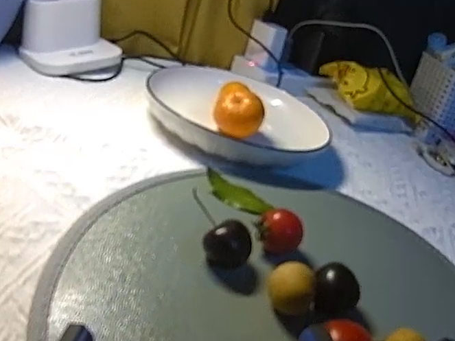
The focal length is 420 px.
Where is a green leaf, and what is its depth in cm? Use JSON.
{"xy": [229, 193], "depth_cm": 29.1}
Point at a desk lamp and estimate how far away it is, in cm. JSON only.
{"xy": [61, 36], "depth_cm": 40.9}
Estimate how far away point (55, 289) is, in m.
0.191
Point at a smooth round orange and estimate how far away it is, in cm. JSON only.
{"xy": [237, 113], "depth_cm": 34.1}
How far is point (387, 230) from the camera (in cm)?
31.5
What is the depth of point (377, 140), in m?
0.483
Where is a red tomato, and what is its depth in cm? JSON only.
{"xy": [351, 333], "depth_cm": 18.0}
